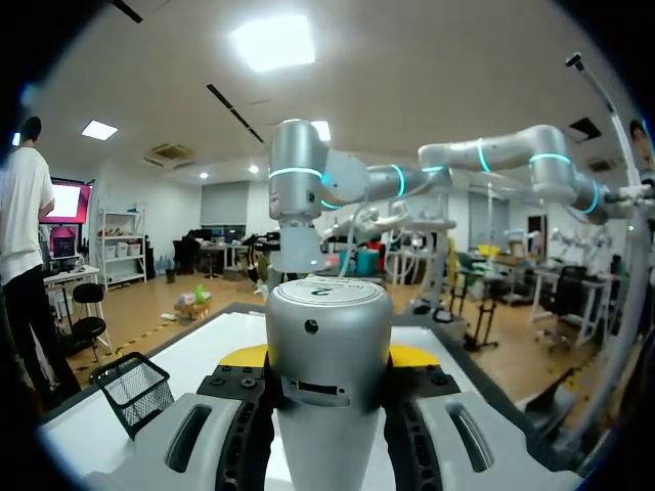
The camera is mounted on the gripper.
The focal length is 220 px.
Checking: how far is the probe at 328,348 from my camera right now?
~6.7 cm.

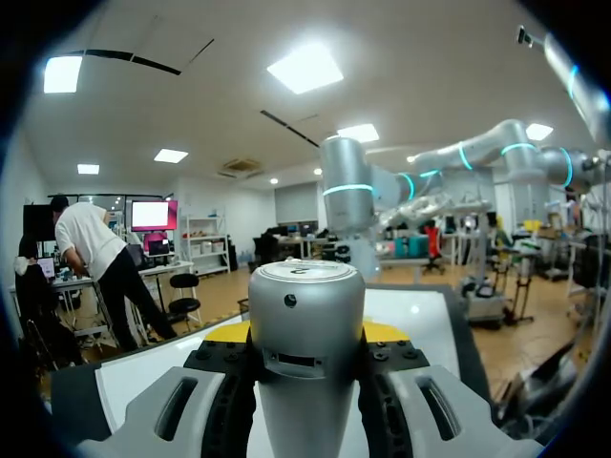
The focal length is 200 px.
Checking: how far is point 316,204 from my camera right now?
~567.6 cm.

